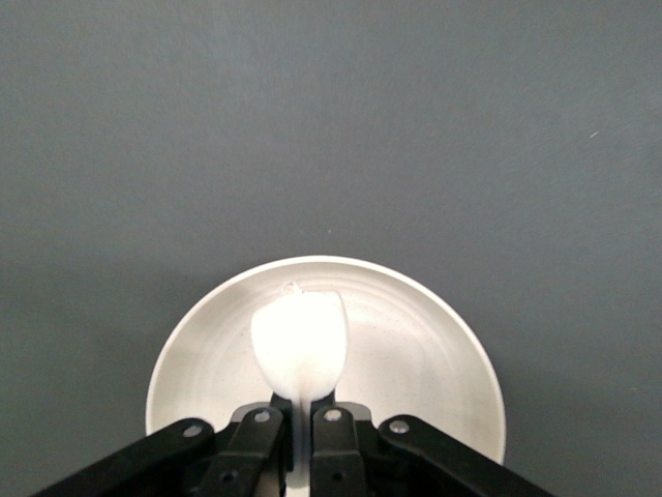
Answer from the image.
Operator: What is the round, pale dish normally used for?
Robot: Holding or serving food
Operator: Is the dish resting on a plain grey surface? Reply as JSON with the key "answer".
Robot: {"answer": "yes"}
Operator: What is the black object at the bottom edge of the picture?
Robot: A robot gripper
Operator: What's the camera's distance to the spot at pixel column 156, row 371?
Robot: It's 221 millimetres away.
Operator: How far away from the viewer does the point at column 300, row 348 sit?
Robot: About 137 millimetres.
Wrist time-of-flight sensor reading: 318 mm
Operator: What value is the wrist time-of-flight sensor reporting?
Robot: 318 mm
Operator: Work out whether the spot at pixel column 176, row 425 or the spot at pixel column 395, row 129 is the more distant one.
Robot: The spot at pixel column 395, row 129 is further.
